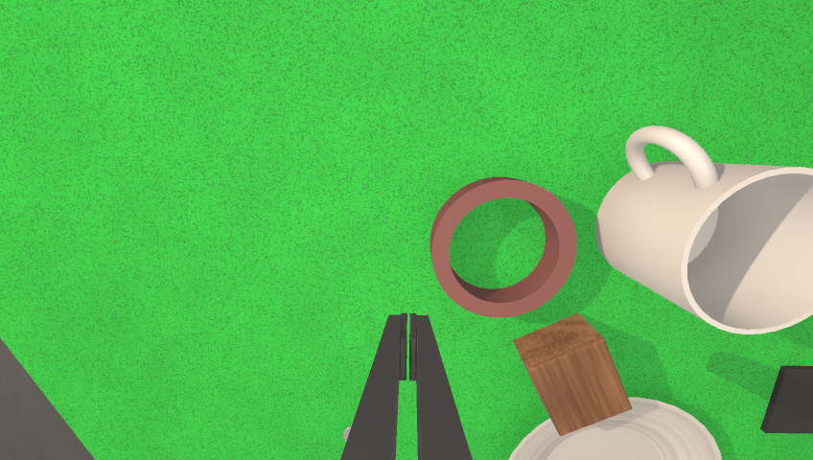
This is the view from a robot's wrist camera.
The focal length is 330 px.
The TCP must translate sideways to align with the roll of tape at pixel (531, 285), by 9.0 centimeters to the right.
The off-center distance of the mug from the gripper centerline is 22.3 centimeters to the right.
Along the tool axis, the mug sits beyond the tool tip by 11.9 centimeters.
Relative to where the gripper currently aims, the block at pixel (572, 374) lies 11.6 centimeters to the right and 9.6 centimeters down.
The straight-line distance between the gripper tips and the tile at pixel (791, 402) is 38.0 centimeters.
In the camera picture, the jaws need to travel toward point (479, 181) by going up.
In the photo, point (699, 244) is found to the right of the gripper.
